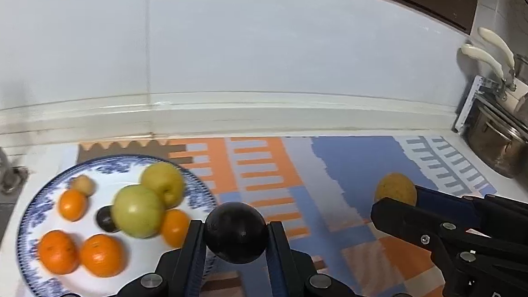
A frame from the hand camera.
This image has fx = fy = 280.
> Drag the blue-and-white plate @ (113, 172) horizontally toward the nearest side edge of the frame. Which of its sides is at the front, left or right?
left
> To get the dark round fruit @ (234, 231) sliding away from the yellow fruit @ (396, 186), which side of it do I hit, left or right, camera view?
right
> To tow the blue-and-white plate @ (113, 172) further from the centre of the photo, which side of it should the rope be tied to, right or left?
left
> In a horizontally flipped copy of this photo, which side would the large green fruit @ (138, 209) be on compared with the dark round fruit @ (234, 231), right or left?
right
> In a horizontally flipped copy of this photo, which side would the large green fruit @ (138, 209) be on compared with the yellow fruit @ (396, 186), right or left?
right
